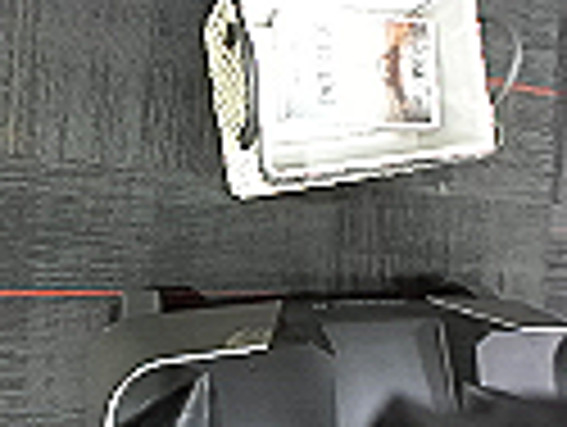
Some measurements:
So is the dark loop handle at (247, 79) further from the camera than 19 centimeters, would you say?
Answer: Yep
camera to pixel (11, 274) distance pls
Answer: 54.1 centimeters
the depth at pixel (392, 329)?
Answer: 52.4 centimeters
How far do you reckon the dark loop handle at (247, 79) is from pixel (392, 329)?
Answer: 35.4 centimeters
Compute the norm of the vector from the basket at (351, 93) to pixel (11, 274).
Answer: 56.0 centimeters
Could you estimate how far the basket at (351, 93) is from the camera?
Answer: 63.3 centimeters
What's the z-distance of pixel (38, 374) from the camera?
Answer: 55.4 centimeters
